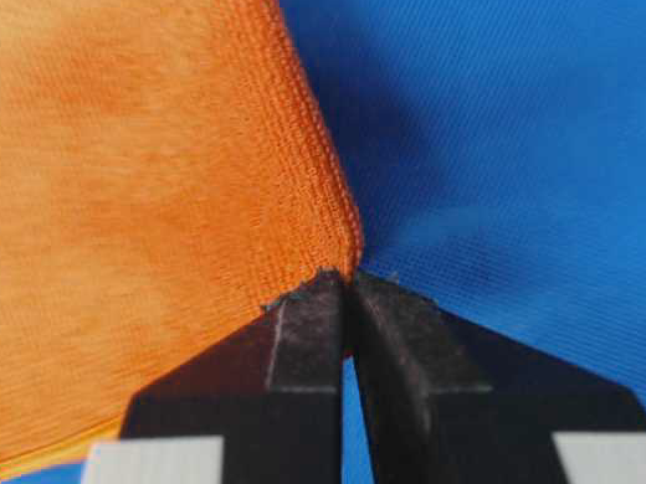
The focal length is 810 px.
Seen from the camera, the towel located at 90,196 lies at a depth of 183mm.
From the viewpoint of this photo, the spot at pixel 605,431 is 79mm away.
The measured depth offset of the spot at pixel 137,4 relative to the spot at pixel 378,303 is 60mm.
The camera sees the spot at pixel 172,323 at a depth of 179mm.
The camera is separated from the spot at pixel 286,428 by 79mm.
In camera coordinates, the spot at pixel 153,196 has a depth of 183mm.
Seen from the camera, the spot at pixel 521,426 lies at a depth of 80mm.
